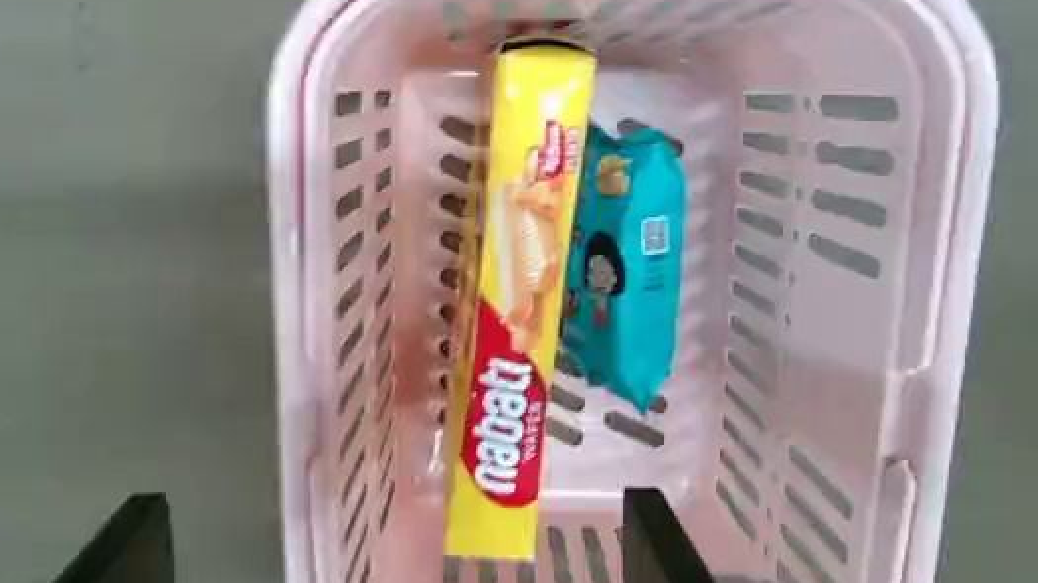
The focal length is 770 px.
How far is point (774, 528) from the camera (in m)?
0.309
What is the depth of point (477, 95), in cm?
35.7
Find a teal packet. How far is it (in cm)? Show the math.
Location: (621, 311)
Endpoints: (613, 389), (638, 131)
Apparent size = sqrt((638 - 613)^2 + (389 - 131)^2) = 259 px
Actual size: about 11.2 cm
Depth = focal length * actual size / apparent size = 770 * 11.2 / 259 = 33.3 cm
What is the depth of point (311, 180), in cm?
21.7
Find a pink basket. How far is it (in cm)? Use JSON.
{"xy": [819, 70], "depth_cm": 26.5}
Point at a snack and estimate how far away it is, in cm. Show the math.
Location: (507, 346)
Endpoints: (478, 556), (542, 40)
Apparent size = sqrt((542 - 478)^2 + (556 - 40)^2) = 520 px
Actual size: about 19.8 cm
Depth = focal length * actual size / apparent size = 770 * 19.8 / 520 = 29.3 cm
